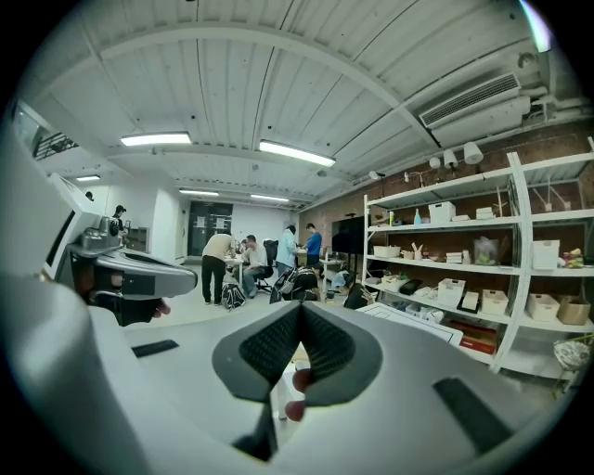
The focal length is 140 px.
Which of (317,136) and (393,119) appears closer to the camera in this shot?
(393,119)

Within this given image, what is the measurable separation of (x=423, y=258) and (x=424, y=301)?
51.7 centimetres

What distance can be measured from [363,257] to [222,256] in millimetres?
2784

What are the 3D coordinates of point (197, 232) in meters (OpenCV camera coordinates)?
(-4.102, -0.081, 4.817)

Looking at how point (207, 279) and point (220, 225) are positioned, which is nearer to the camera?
point (207, 279)

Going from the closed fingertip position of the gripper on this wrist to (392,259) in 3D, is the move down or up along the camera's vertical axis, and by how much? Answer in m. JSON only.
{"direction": "down", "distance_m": 0.278}

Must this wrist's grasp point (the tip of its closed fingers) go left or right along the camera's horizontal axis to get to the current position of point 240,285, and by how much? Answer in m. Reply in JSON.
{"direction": "left", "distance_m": 1.194}

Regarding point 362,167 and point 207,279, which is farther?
point 362,167

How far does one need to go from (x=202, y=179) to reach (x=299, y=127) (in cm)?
348.4

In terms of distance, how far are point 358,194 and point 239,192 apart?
383.1cm

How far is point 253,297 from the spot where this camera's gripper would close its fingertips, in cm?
301.0

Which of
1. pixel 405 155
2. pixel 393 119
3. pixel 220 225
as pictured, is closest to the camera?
pixel 393 119

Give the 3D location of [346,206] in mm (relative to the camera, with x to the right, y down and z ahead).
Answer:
(1197, -734, 3525)

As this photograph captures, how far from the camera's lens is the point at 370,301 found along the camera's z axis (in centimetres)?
124.3

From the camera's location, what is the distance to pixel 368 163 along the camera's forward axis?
262.0 centimetres

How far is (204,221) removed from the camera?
15.936ft

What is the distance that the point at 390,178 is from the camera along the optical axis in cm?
233.6

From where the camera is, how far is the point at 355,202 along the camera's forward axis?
3.208 m

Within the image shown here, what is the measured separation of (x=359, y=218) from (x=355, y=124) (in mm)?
1584

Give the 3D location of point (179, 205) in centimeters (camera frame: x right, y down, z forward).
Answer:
(-444.0, -106.3, 414.2)

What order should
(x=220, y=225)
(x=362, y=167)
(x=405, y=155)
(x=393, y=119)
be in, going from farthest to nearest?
(x=220, y=225) > (x=362, y=167) > (x=405, y=155) > (x=393, y=119)

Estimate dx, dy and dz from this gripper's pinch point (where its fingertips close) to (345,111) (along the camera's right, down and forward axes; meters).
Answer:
(0.590, -1.650, 1.324)

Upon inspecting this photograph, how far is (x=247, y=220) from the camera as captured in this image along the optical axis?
5.100m

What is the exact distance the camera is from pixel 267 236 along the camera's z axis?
5294 mm

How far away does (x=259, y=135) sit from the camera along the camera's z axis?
78.88 inches

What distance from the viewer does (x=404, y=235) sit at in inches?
80.41

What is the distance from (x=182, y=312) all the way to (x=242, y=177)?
3509mm
